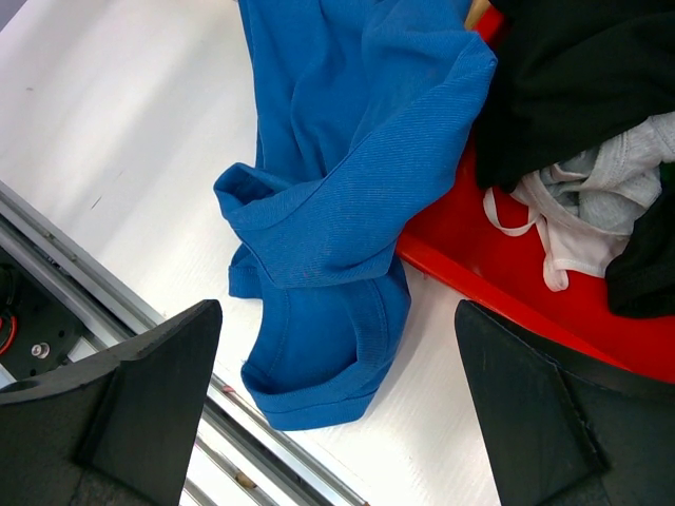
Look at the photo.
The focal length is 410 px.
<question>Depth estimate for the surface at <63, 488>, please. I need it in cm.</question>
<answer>Estimated at 6.9 cm.</answer>
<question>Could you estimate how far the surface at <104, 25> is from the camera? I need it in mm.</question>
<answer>Close to 460 mm.</answer>
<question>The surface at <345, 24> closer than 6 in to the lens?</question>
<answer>no</answer>
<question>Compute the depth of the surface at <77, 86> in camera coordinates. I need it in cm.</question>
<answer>The depth is 44.4 cm.</answer>
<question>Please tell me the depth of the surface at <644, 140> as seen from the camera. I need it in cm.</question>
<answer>Roughly 21.9 cm.</answer>
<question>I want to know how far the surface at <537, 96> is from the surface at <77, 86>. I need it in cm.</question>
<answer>Straight line: 46.1 cm.</answer>
